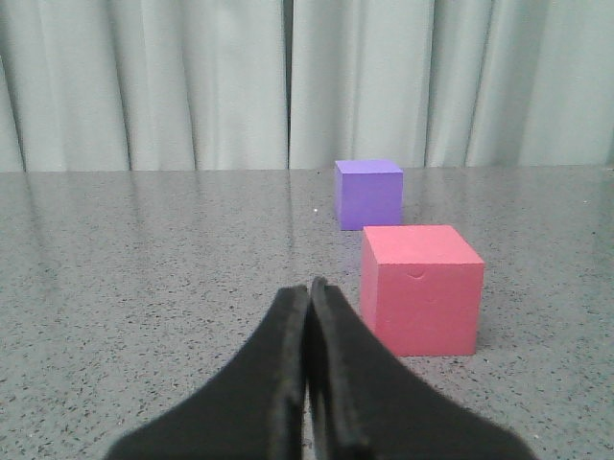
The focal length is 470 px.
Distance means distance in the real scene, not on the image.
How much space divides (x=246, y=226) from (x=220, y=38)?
0.326 meters

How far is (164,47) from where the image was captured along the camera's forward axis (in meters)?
0.666

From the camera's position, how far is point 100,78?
2.206 ft

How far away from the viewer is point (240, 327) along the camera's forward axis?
310 millimetres

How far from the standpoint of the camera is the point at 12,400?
0.808 feet

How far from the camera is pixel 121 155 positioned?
712 mm

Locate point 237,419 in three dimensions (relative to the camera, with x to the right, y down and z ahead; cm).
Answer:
(-1.0, 2.8, 6.4)

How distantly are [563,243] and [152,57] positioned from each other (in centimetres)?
56.5

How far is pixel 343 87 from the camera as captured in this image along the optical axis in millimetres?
707

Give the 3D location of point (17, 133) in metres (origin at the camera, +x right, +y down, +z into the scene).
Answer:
(-0.426, -0.110, 0.697)

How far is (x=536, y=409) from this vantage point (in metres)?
0.237

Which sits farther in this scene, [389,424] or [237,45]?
[237,45]

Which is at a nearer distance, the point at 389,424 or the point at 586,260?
the point at 389,424

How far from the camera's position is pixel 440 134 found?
723 mm

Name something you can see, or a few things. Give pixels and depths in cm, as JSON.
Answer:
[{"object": "purple cube", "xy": [370, 193], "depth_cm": 46.0}, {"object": "pink-red cube", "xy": [420, 288], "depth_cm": 26.4}]

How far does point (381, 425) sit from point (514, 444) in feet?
0.054

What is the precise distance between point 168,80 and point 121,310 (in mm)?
438

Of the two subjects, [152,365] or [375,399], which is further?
[152,365]
